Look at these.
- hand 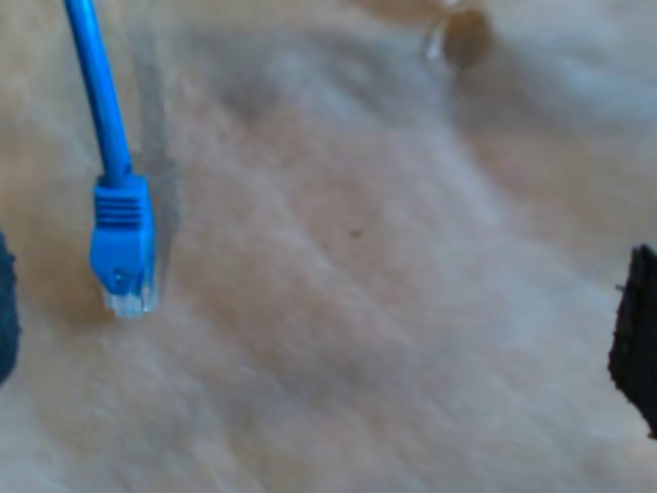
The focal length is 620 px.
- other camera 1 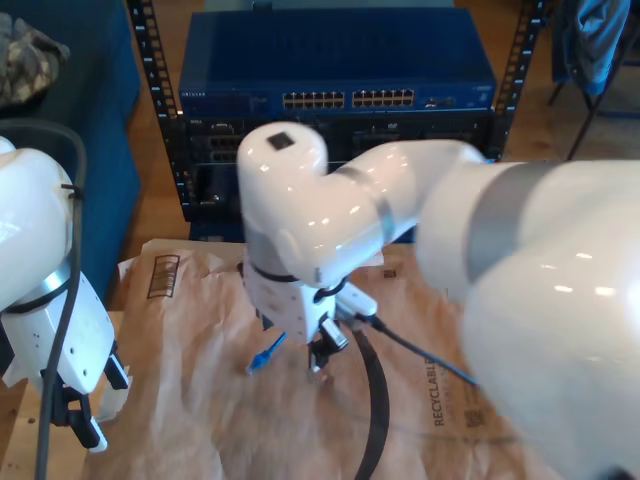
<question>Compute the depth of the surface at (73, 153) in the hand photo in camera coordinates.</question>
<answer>165 millimetres.</answer>
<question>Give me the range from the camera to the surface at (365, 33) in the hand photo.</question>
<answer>157 millimetres.</answer>
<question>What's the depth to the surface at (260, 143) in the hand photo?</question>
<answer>163 millimetres.</answer>
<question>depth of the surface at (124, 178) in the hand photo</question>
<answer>150 millimetres.</answer>
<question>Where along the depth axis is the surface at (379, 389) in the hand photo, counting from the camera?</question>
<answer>181 millimetres.</answer>
